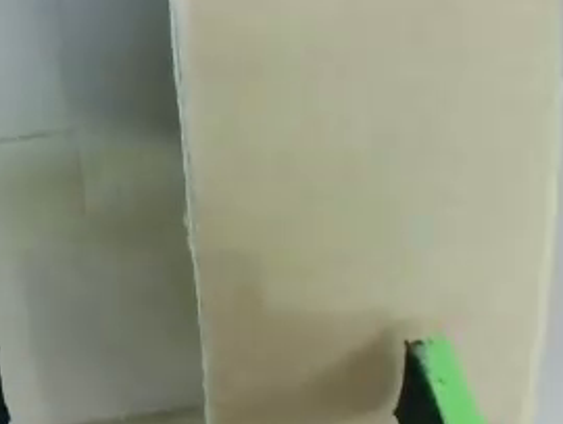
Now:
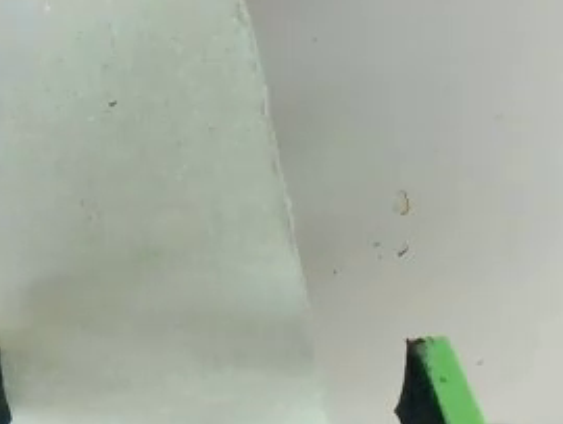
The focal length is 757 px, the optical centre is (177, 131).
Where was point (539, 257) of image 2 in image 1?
out of view
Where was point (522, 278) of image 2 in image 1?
out of view
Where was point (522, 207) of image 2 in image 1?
out of view
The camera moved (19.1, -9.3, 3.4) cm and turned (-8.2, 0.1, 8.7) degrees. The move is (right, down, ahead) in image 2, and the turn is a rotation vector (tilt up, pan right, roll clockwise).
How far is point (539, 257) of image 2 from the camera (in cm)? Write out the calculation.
In image 1: out of view, so can't triangulate
Depth: about 31.5 cm
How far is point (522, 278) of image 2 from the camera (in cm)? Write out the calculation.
In image 1: out of view, so can't triangulate
Depth: about 31.7 cm
